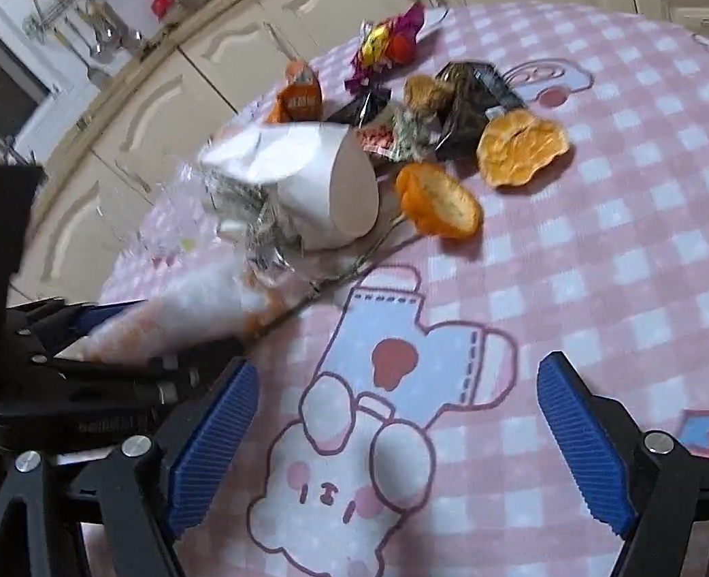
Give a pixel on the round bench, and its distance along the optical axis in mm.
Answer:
(701, 182), 114 mm

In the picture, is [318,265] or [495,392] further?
[318,265]

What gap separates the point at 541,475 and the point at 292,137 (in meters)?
0.161

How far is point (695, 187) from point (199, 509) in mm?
184

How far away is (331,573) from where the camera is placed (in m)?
0.129

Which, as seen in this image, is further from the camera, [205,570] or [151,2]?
[151,2]

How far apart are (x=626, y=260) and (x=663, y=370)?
0.138ft

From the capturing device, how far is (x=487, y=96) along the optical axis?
0.199 metres

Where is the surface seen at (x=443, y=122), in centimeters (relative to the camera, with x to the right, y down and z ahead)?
(4.5, -8.5, 20.0)

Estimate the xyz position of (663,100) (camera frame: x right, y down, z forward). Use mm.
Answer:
(139, -83, 137)

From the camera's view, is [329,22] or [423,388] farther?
[329,22]

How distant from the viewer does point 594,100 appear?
0.530 ft

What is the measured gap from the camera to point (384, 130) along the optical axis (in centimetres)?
20.5

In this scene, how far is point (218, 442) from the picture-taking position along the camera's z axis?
9.0cm

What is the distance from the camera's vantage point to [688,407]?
90mm

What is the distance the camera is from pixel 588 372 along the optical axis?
0.378ft

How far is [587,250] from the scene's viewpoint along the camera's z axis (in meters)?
0.134

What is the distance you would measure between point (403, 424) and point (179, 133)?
125.4 centimetres
